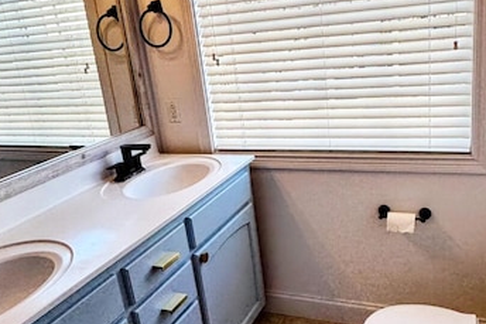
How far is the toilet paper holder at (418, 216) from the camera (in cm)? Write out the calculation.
Edge pixels: (376, 212), (432, 215)
Actual span ≈ 24.5 cm
Span in pixels = √((432 − 376)² + (215 − 212)²) = 56 px
Focal length ≈ 470 px
Distance from the camera = focal length × actual span / span in pixels = 470 × 24.5 / 56 = 205.6 cm
